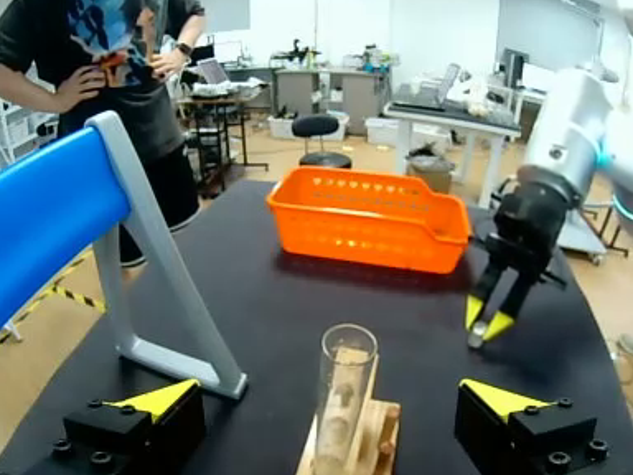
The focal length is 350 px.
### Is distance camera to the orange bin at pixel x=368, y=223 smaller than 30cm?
no

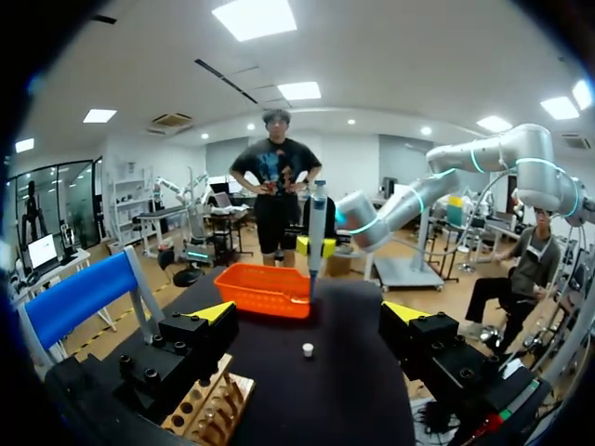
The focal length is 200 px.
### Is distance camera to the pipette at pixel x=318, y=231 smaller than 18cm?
no

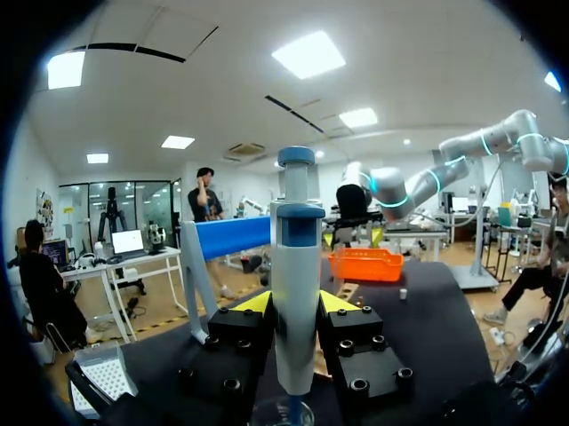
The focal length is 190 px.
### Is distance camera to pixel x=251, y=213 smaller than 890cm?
yes

